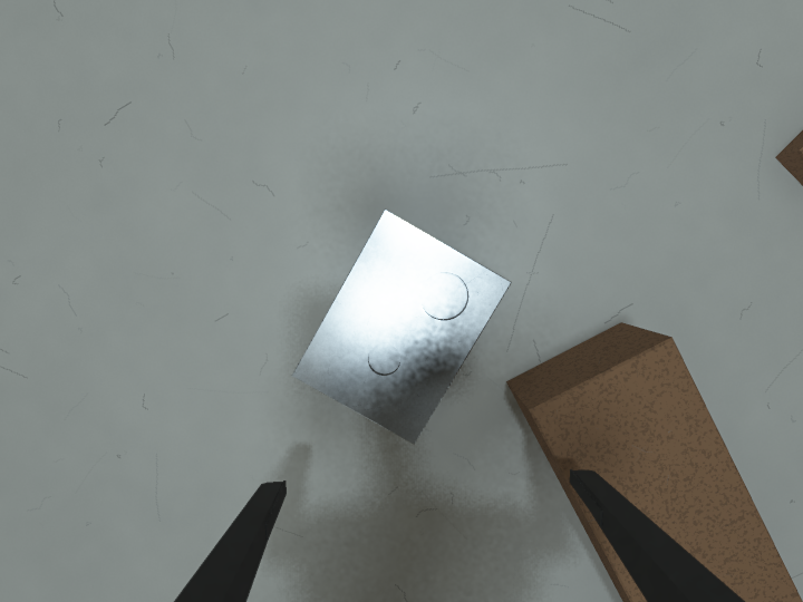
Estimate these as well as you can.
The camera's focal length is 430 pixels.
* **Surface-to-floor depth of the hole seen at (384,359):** 0.3 cm
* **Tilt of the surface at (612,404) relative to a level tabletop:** 0 degrees
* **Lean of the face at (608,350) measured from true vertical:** 0 degrees
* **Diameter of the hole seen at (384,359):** 1.4 cm
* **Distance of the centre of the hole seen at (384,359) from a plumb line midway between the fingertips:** 3.4 cm
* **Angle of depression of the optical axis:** 85 degrees
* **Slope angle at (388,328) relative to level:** 0 degrees
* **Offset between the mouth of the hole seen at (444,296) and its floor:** 0.4 cm
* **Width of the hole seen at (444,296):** 2.1 cm
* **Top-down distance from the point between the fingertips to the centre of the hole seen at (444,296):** 5.7 cm
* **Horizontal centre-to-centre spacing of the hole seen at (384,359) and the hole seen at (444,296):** 3.7 cm
